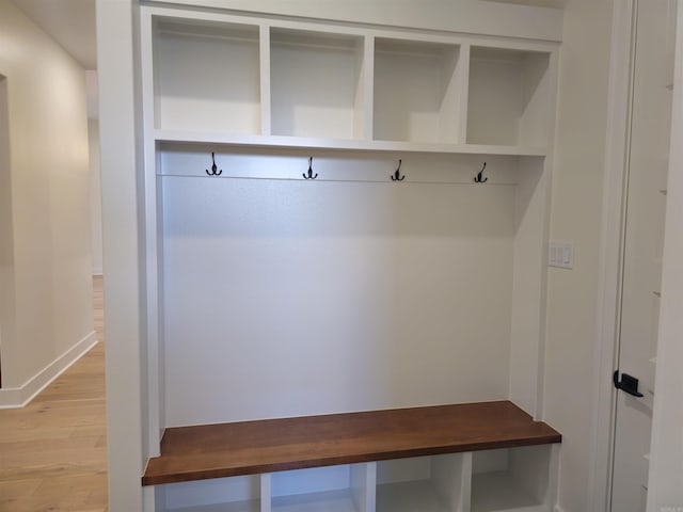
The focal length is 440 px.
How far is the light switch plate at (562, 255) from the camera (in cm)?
194.1
